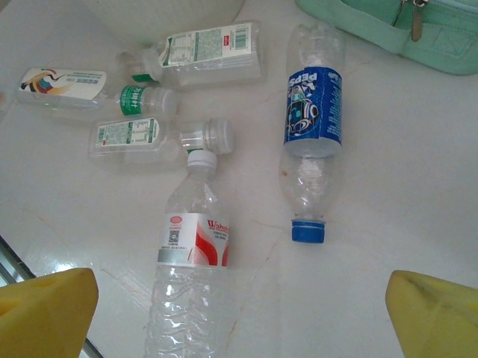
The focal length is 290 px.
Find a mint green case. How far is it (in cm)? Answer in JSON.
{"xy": [447, 45], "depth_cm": 28.6}
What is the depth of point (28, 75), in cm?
37.1
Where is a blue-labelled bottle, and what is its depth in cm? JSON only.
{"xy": [312, 130], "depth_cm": 27.5}
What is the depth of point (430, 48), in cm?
29.7
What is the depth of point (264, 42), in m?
0.39
